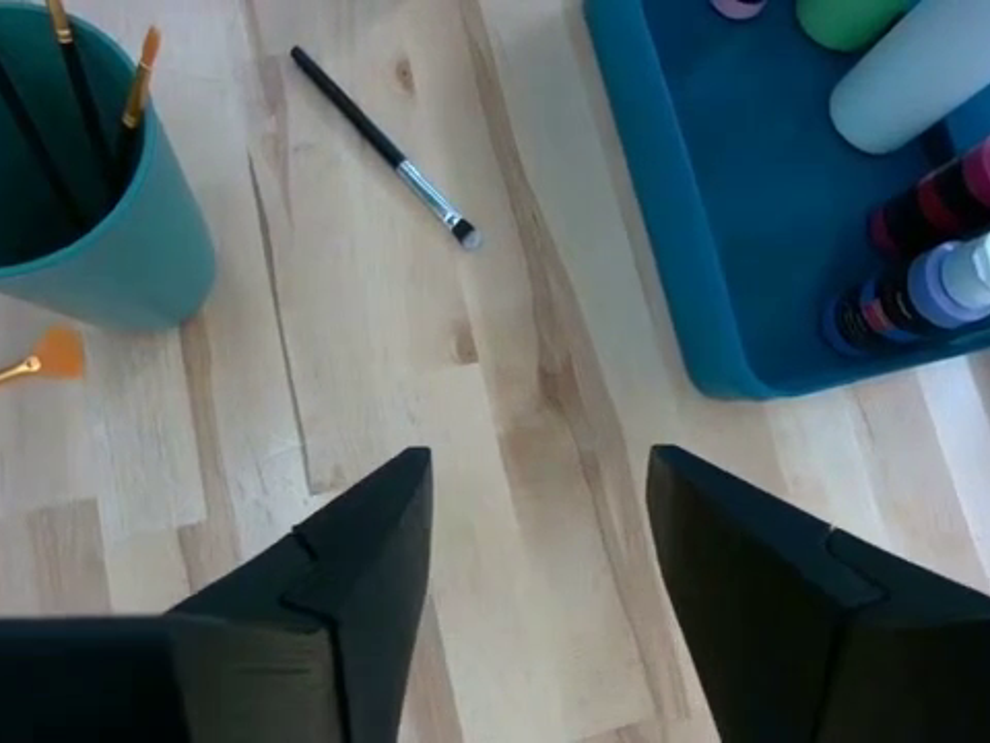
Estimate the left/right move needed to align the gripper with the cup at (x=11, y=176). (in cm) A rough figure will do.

19 centimetres left

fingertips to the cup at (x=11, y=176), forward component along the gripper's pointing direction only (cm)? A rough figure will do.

16 centimetres

